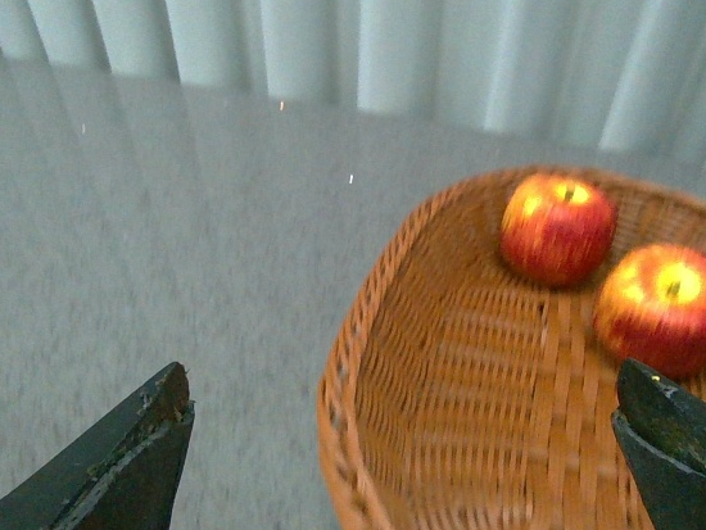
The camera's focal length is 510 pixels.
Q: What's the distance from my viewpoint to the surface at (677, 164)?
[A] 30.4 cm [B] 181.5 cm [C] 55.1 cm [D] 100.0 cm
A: [C]
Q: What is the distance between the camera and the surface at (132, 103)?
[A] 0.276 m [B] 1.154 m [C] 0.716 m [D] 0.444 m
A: [C]
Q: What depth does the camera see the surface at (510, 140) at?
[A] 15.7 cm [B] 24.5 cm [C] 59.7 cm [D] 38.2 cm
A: [C]
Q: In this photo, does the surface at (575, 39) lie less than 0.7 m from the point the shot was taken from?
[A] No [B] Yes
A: [B]
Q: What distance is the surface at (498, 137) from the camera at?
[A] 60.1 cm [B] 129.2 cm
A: [A]
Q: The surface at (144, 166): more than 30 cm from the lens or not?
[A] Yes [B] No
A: [A]
